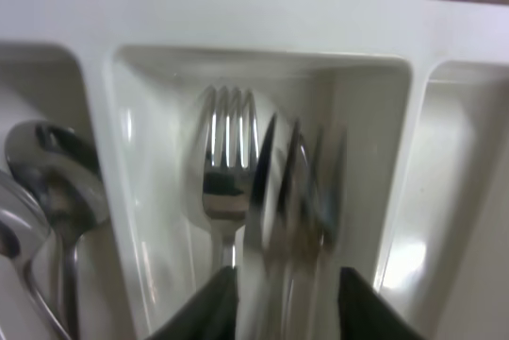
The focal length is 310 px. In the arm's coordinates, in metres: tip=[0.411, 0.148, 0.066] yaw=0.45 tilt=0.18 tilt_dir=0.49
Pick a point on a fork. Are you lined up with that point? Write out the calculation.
Fork: pixel (228, 174)
Going straight down, the gripper lands at: (261, 188)
Offset right in the image ≈ -0.015 m
Offset up in the image ≈ 0.010 m
Image right, in the arm's axes = (cos(yaw), sin(yaw)) = (cos(0.45), sin(0.45)) = (0.900, 0.435)
Image up, in the arm's axes = (-sin(yaw), cos(yaw)) = (-0.435, 0.900)
Move = offset right × image right + offset up × image up = -0.015 × (0.900, 0.435) + 0.010 × (-0.435, 0.900) = (-0.018, 0.002) m
New position = tip + move = (0.411, 0.148) + (-0.018, 0.002) = (0.393, 0.150) m
Distance to move = √((-0.018)² + 0.002²) = 0.018 m
Lined up (within 0.02 m)? 0.018 < 0.02, so yes
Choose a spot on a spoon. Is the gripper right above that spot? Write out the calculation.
Spoon: pixel (51, 157)
Going straight down, the gripper lands at: (261, 188)
Offset right in the image ≈ -0.081 m
Offset up in the image ≈ 0.027 m
Image right, in the arm's axes = (cos(yaw), sin(yaw)) = (cos(0.45), sin(0.45)) = (0.900, 0.435)
Image up, in the arm's axes = (-sin(yaw), cos(yaw)) = (-0.435, 0.900)
Move = offset right × image right + offset up × image up = -0.081 × (0.900, 0.435) + 0.027 × (-0.435, 0.900) = (-0.085, -0.011) m
New position = tip + move = (0.411, 0.148) + (-0.085, -0.011) = (0.326, 0.137) m
Distance to move = √((-0.085)² + (-0.011)²) = 0.086 m
Lined up (within 0.02 m)? 0.086 ≥ 0.02, so no
